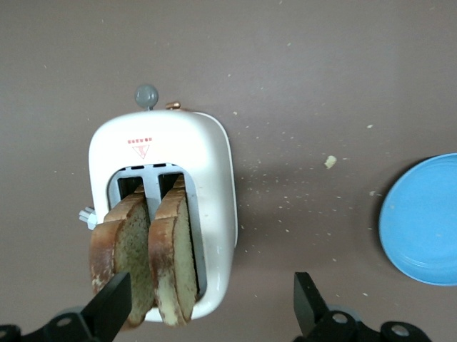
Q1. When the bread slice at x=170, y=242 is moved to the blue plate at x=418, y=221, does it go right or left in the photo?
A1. right

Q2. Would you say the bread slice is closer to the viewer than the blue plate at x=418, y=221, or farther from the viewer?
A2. closer

